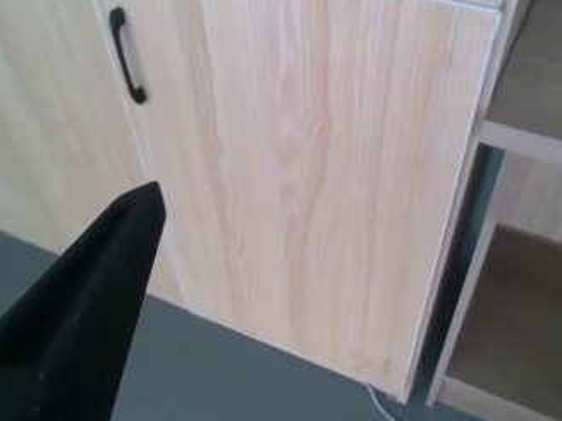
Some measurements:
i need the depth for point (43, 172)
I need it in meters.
1.002 meters.
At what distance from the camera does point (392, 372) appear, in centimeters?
93.0 centimeters.
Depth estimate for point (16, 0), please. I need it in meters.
0.721 meters.
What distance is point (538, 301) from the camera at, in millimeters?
1020 millimeters.
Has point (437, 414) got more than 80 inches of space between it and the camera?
No.
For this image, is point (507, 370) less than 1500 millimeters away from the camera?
Yes.
